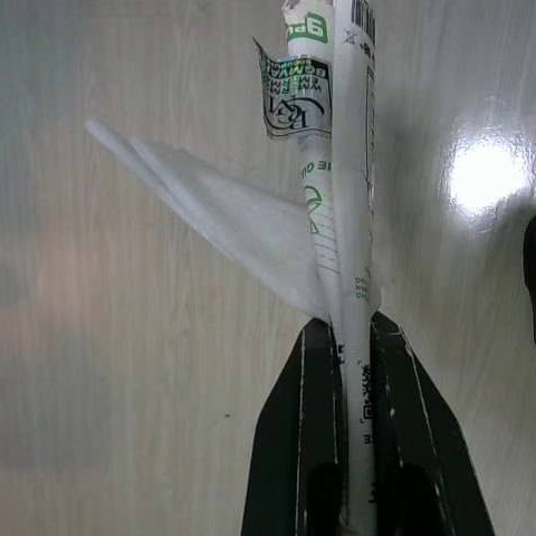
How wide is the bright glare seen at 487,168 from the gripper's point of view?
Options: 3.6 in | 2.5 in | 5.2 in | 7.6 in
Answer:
3.6 in
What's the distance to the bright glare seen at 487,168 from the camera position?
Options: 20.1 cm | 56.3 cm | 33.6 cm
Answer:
56.3 cm
